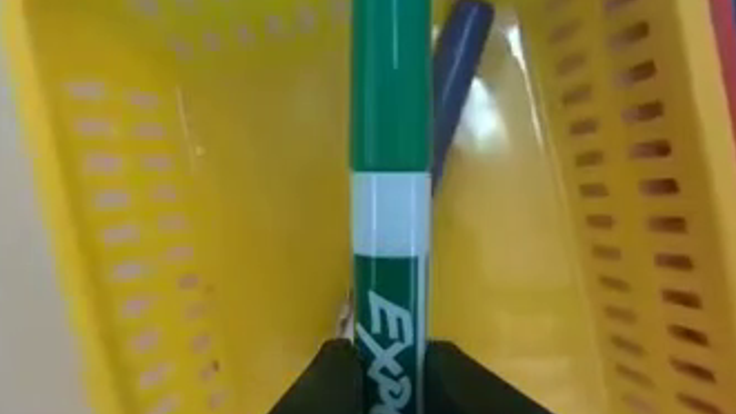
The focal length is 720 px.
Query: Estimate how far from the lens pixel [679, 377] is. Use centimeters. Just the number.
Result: 13.9
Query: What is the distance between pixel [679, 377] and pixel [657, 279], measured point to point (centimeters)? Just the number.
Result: 1.9
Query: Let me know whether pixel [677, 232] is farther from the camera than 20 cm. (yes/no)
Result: no
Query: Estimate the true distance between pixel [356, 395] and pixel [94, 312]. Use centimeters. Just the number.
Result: 5.9
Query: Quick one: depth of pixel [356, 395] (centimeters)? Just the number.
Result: 8.6
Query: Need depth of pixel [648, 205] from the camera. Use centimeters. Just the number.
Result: 13.8
